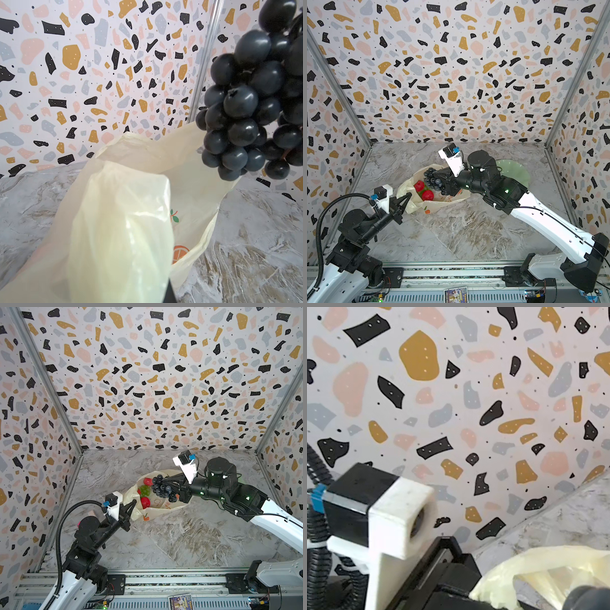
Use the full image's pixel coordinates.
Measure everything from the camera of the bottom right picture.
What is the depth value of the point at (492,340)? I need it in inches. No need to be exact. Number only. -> 25
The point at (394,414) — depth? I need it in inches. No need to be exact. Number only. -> 26
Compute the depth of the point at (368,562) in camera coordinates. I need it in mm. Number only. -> 238
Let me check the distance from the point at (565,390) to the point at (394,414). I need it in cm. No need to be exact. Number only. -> 28
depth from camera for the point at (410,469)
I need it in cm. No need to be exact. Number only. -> 69
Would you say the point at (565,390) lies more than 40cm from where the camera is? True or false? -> True
